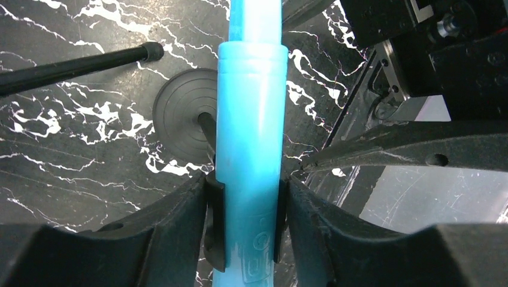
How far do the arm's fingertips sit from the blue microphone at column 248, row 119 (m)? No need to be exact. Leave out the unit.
0.05

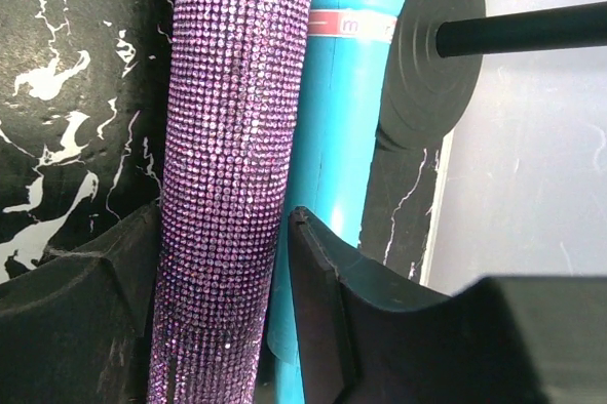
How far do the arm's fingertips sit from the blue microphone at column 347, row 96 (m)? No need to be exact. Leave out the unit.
0.06

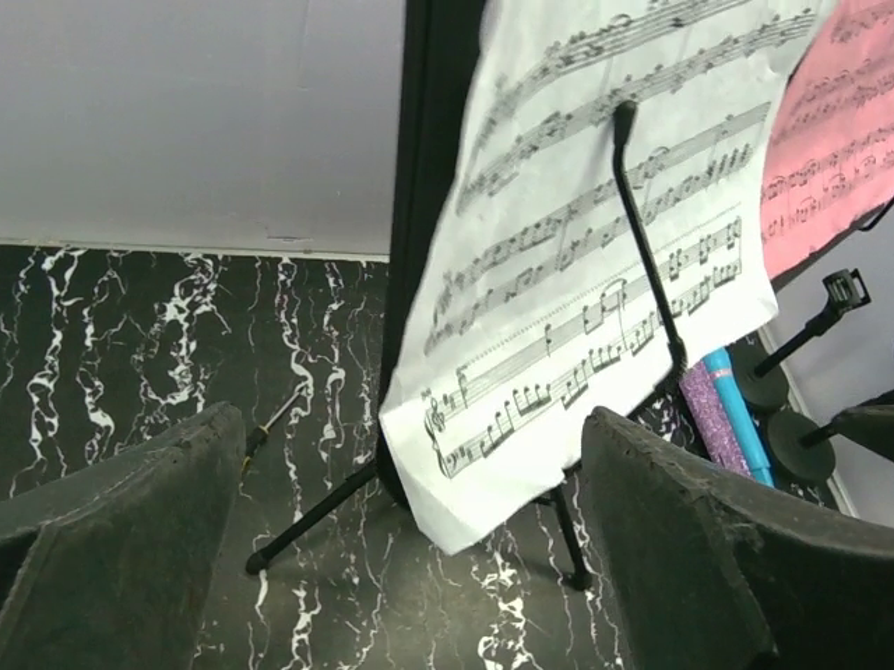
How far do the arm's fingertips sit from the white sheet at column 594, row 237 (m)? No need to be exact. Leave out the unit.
0.10

